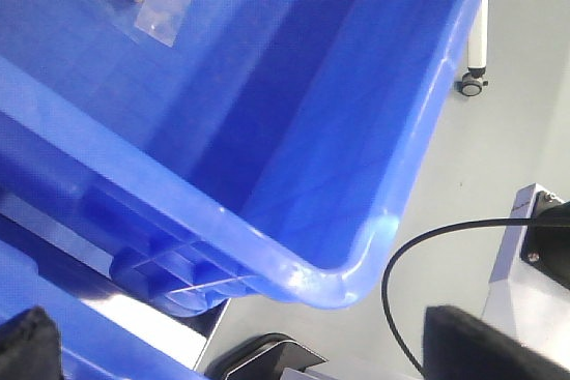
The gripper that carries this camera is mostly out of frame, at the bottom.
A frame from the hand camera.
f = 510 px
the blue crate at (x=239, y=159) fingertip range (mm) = 281
